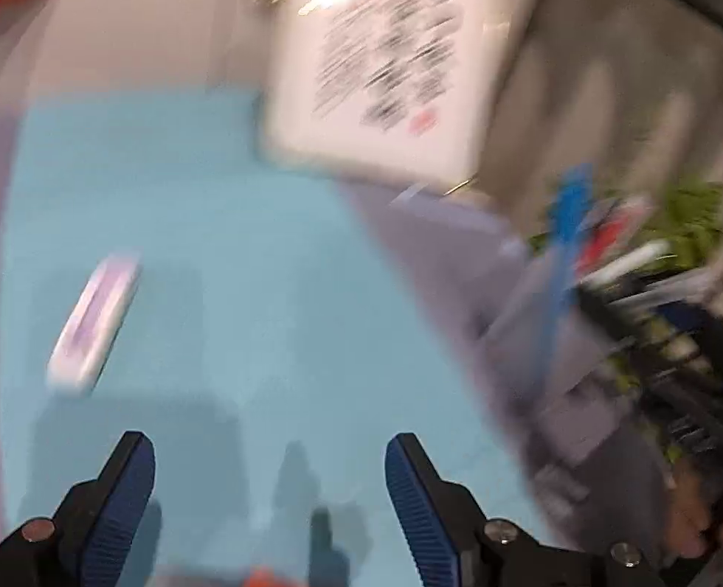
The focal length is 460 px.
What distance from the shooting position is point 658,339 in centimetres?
16.8

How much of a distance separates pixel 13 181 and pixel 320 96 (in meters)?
0.253

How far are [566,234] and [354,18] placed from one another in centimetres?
25.6

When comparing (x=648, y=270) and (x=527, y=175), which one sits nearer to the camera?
(x=648, y=270)

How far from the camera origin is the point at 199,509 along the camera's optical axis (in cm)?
16.1

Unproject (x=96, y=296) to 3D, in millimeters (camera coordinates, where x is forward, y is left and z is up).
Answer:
(198, 131, 0)

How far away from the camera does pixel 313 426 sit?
0.679 feet

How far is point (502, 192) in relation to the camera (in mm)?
990

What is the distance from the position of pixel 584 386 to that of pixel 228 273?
25.4cm

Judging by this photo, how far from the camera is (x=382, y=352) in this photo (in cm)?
25.3

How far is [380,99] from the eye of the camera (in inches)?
14.45

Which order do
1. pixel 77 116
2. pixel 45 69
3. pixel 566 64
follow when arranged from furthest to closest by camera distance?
1. pixel 566 64
2. pixel 45 69
3. pixel 77 116

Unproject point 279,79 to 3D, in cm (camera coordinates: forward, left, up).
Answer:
(33.9, 6.0, 17.7)

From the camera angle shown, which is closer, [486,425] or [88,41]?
[486,425]

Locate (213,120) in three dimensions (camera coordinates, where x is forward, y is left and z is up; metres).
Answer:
(0.379, 0.129, 0.161)

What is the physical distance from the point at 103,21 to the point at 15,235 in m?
0.428

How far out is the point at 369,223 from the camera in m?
0.333

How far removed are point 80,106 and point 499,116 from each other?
84.0 centimetres

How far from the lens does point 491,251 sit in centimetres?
36.5

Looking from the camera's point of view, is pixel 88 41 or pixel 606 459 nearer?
pixel 606 459

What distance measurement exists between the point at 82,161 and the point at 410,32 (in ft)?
0.963

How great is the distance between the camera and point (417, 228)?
350 mm

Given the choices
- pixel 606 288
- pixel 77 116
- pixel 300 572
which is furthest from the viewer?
pixel 77 116
